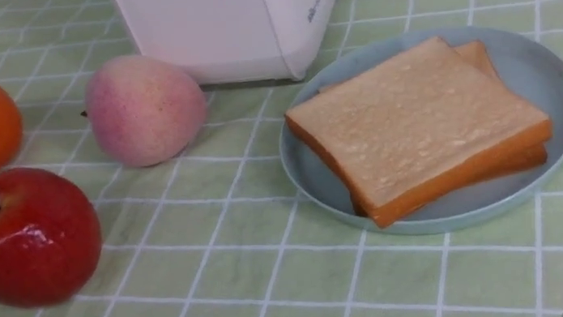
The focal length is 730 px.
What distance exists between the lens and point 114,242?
1.577 ft

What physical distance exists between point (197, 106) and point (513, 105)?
0.21 meters

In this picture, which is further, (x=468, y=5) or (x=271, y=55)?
(x=468, y=5)

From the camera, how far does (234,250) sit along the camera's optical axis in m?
0.44

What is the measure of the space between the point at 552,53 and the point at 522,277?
0.537 ft

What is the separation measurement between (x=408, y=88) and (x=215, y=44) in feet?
0.48

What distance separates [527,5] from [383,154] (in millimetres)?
210

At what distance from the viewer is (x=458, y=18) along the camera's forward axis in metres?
0.55

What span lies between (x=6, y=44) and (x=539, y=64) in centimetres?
52.5

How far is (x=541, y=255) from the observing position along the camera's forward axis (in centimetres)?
37.2

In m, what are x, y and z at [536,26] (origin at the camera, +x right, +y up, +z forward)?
(0.181, 0.094, 0.518)

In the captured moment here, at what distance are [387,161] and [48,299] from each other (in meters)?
0.21

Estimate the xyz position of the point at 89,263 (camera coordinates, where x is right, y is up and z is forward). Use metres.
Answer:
(-0.113, -0.062, 0.439)

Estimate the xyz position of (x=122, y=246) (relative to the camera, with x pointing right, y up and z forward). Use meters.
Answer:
(-0.101, -0.057, 0.474)

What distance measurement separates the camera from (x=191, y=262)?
446mm

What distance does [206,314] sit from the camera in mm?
410

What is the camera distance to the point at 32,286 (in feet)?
1.37

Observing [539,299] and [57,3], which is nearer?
[539,299]

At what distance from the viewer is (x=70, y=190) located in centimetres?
44.0

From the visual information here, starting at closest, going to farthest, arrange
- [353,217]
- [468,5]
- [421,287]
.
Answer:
[421,287] → [353,217] → [468,5]

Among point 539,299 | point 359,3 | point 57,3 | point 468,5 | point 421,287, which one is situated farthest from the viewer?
point 57,3

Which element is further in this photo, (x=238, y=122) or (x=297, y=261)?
(x=238, y=122)

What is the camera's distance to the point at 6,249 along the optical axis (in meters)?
0.41
